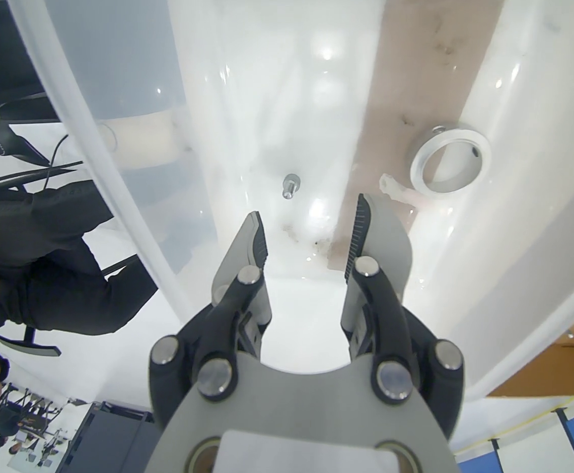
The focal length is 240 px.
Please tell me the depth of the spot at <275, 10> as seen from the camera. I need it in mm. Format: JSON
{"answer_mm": 112}
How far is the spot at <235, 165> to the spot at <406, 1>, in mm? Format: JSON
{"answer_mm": 137}
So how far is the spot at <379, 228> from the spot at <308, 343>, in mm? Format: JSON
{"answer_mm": 297}
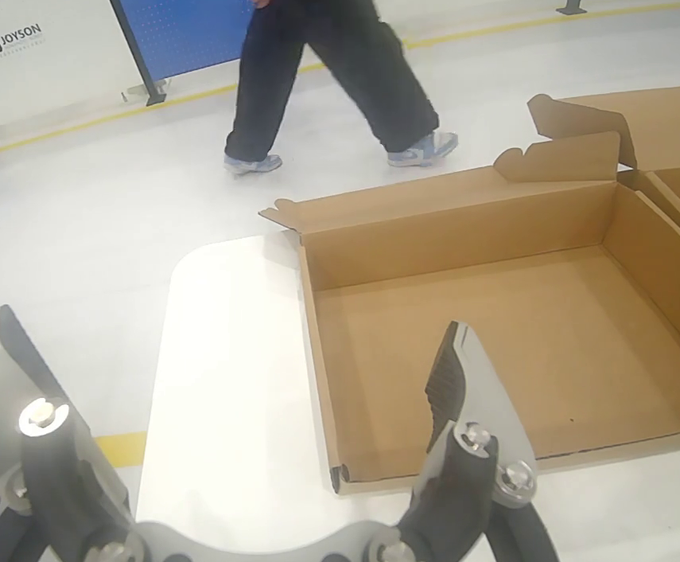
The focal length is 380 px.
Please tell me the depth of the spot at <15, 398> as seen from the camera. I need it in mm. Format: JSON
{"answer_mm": 68}
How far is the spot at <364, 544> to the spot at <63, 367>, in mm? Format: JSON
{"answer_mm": 1589}
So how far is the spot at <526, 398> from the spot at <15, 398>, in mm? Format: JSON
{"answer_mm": 348}
